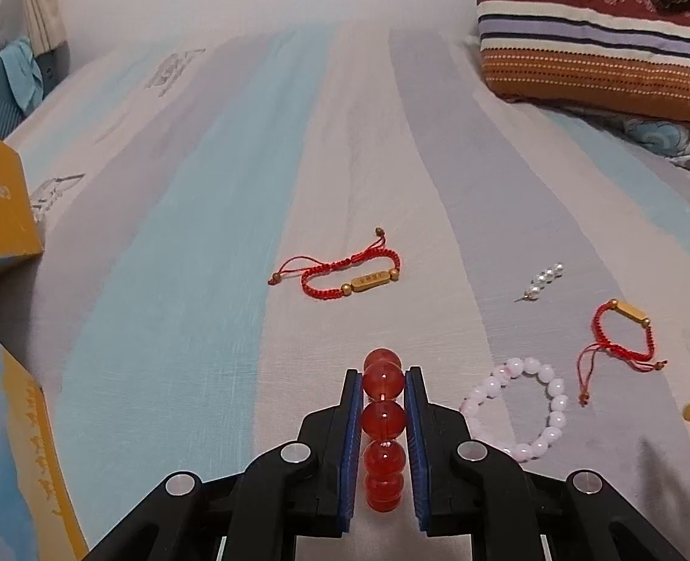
depth to point <406, 134> (cm): 48
point <535, 210> depth from viewpoint (cm): 35
depth to point <421, 72> (cm): 69
spatial distance point <184, 105> to point <389, 555> (cm): 72
